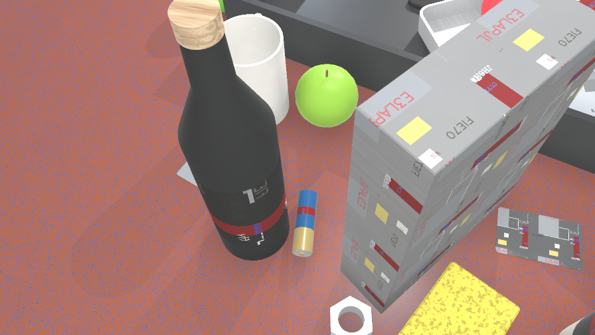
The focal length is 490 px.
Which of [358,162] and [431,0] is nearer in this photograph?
[358,162]

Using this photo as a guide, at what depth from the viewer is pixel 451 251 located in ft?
1.69

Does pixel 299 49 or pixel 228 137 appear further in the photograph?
pixel 299 49

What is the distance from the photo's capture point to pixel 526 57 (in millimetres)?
292

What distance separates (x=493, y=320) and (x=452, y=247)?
9.2cm

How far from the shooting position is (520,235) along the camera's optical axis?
0.52m

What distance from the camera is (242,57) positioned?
599 mm

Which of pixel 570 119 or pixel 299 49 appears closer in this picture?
pixel 570 119

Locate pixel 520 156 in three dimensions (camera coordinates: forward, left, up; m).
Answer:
(0.409, -0.185, 0.009)

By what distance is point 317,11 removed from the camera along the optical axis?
70.7 cm

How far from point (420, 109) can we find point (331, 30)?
0.34m

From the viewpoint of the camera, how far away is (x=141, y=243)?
0.54 metres

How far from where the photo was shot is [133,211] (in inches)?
21.89

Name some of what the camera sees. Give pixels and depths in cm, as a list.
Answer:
- card [540, 238]: 51.8 cm
- box [457, 137]: 26.4 cm
- battery [305, 223]: 51.6 cm
- bottle [229, 137]: 34.6 cm

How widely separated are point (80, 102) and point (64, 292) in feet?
0.83

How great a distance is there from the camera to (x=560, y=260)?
0.51 m

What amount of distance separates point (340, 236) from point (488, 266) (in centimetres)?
15.4

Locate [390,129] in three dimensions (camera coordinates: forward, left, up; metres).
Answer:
(0.269, -0.051, 0.020)
